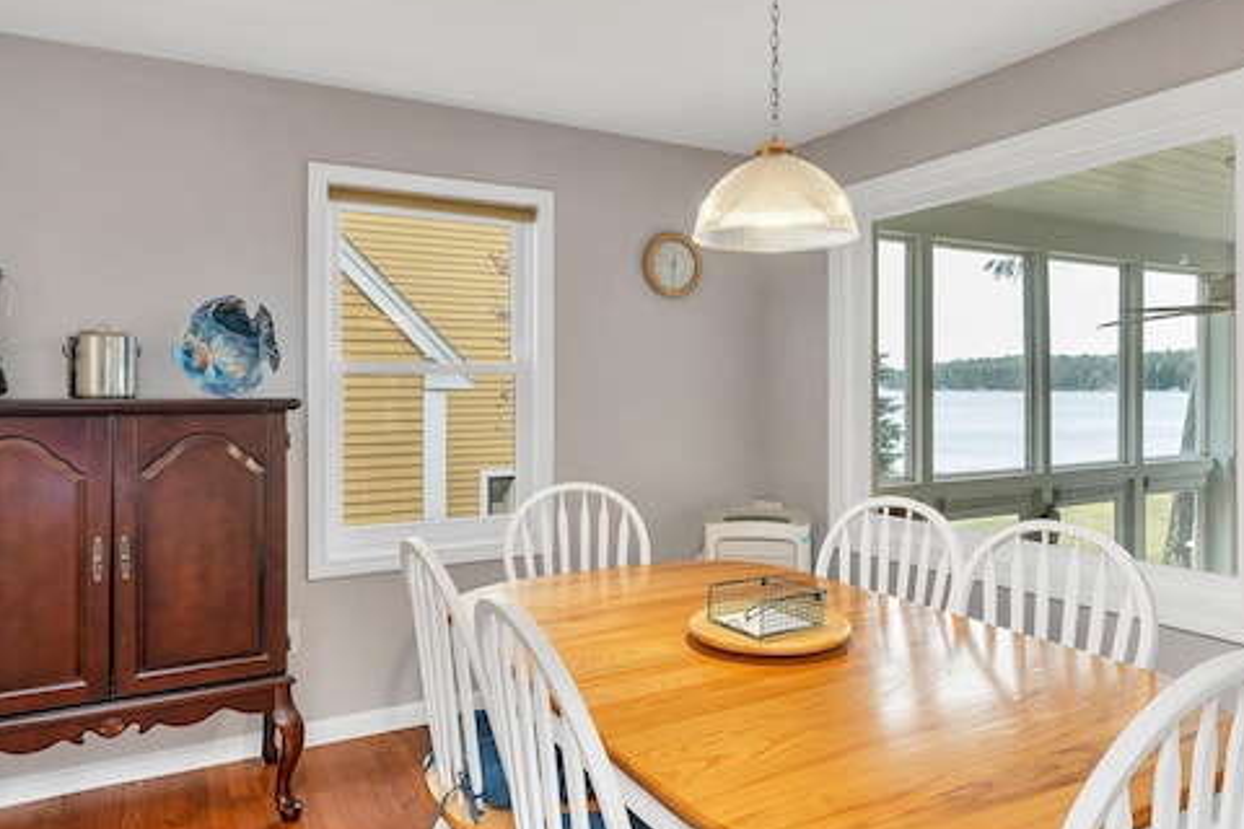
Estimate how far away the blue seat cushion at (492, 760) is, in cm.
181.2
